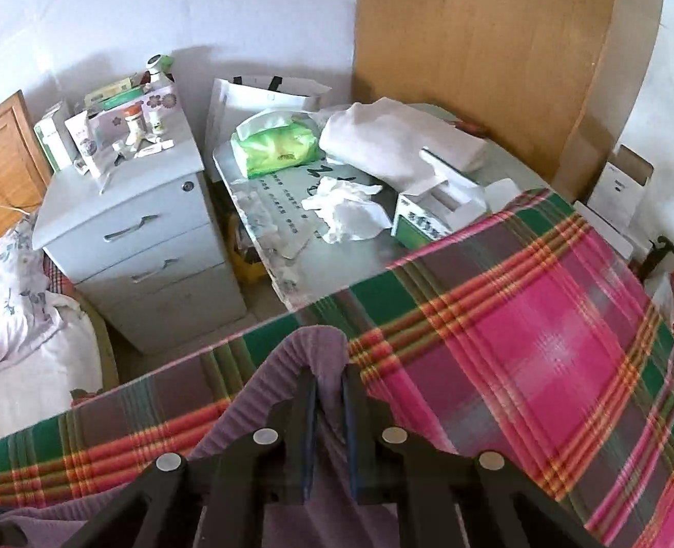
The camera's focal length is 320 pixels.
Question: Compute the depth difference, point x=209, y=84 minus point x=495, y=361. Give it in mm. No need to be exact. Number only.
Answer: 632

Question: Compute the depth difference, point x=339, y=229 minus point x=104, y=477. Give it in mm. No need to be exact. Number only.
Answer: 273

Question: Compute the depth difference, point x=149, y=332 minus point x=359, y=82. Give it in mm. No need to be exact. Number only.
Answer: -230

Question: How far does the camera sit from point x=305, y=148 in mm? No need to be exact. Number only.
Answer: 500

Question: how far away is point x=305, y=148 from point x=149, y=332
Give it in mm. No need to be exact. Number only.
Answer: 694

